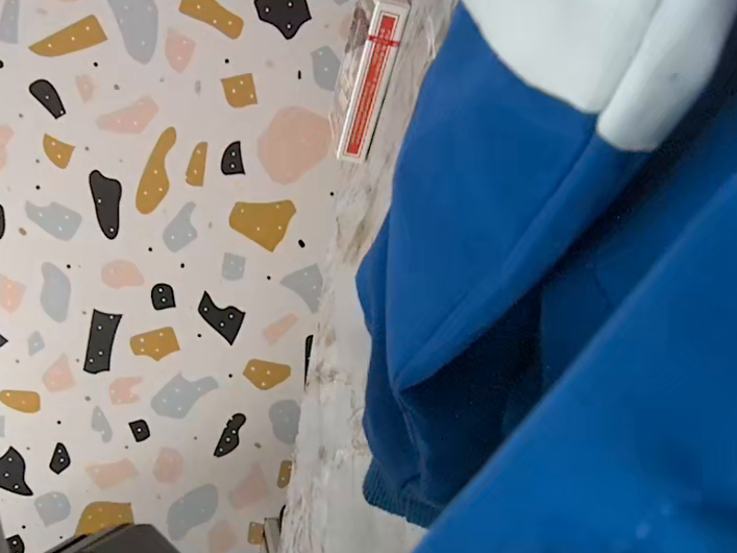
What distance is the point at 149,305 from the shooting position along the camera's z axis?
0.581 meters

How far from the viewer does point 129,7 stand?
0.558m

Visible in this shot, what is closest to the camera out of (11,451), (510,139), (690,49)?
(690,49)

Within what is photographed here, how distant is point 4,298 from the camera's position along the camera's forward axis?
0.555 metres

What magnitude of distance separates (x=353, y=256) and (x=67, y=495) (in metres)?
0.344

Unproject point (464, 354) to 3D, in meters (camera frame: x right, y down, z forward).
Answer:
(0.020, 0.017, 0.159)

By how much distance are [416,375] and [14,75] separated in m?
0.508

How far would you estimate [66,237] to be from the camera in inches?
22.13

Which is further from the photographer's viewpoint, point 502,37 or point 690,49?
point 502,37

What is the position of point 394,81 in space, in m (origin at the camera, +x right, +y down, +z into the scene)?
(0.011, -0.099, 0.425)

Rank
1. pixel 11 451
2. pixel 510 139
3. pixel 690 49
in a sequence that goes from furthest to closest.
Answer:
pixel 11 451
pixel 510 139
pixel 690 49

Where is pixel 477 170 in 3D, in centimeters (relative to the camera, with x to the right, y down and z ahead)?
(1.9, -1.7, 13.7)

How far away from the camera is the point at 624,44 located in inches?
4.37

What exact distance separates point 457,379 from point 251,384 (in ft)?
1.528

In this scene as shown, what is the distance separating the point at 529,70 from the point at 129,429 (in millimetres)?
543

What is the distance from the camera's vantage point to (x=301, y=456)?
20.56 inches

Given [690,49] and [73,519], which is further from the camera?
[73,519]

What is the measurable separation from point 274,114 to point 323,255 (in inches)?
4.46

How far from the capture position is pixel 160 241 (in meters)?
0.578

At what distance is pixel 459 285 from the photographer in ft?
0.470

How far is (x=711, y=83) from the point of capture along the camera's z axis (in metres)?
0.118

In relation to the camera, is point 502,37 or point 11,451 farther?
point 11,451

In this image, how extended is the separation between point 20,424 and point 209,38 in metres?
0.338
